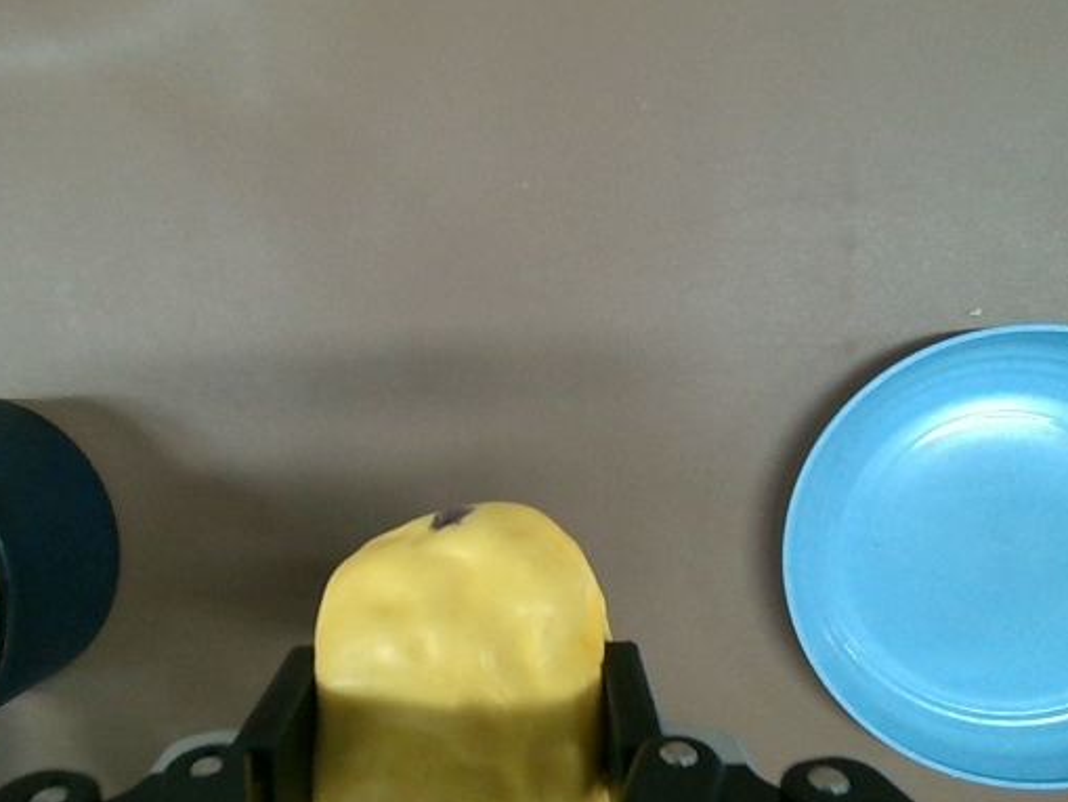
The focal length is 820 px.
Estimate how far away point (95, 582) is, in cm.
41.1
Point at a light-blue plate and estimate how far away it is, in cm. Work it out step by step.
Position in the image: (985, 540)
Endpoints: (984, 330), (984, 782)
Size in pixels = 782 - 330 = 452 px
Physical size ≈ 19.6 cm
Distance = focal length * physical size / size in pixels = 820 * 19.6 / 452 = 35.6 cm
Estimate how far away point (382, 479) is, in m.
0.41
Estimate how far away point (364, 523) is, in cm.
40.9
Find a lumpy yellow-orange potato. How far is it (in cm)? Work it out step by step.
Position in the image: (462, 628)
Endpoints: (319, 694), (601, 694)
Size in pixels = 601 - 319 = 282 px
Physical size ≈ 4.8 cm
Distance = focal length * physical size / size in pixels = 820 * 4.8 / 282 = 14.0 cm
